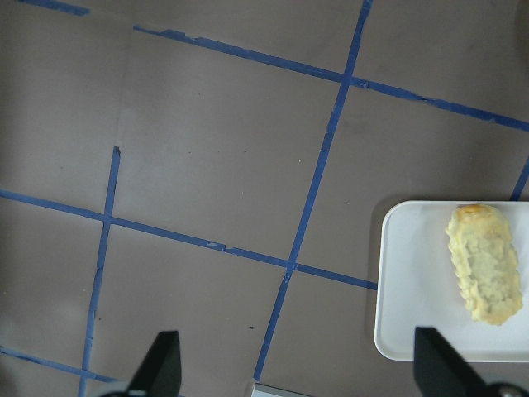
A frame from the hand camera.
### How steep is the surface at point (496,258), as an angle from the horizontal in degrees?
1

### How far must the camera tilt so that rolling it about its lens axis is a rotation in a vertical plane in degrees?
76

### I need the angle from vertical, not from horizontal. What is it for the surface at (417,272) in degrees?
89

